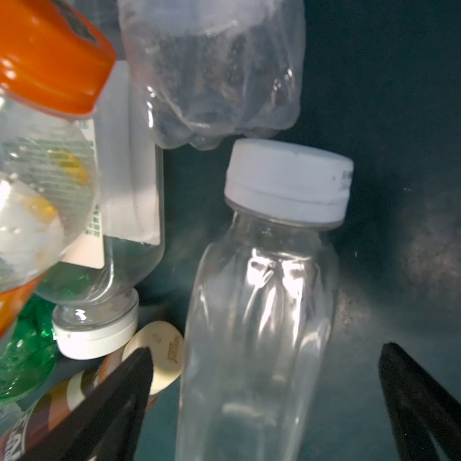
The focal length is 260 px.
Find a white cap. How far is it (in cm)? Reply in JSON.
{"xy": [288, 181], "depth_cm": 7.1}
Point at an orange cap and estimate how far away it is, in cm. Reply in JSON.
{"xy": [32, 43], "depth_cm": 5.6}
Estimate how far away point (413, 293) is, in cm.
11.5
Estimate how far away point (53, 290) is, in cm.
12.2
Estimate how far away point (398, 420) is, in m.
0.082
